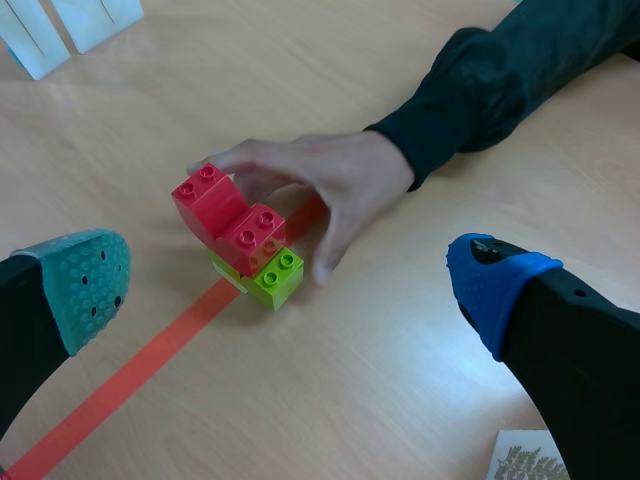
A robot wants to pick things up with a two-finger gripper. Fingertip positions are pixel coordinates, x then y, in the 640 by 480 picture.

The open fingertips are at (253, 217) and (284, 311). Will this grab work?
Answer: No

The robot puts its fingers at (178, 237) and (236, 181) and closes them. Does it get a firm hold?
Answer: Yes

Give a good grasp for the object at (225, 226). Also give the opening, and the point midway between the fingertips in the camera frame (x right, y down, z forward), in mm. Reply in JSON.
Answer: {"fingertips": [[200, 264], [278, 188]], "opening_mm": 69, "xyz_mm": [-52, -8, 241]}

